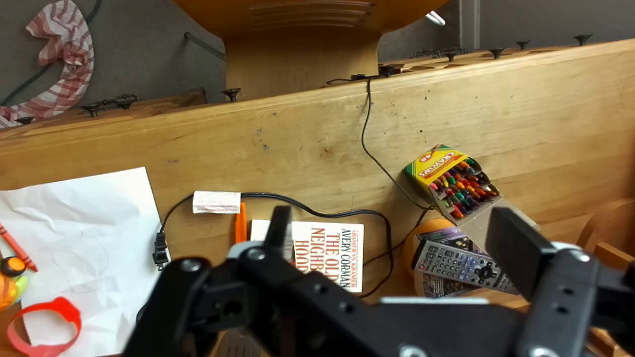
the crayon box at (436, 169) z distance from camera = 52.9cm
the crayon box at (436, 169) distance from the spot at (14, 47) = 125.1cm
the spot at (543, 30) vs the spot at (522, 274) nearer camera = The spot at (522, 274)
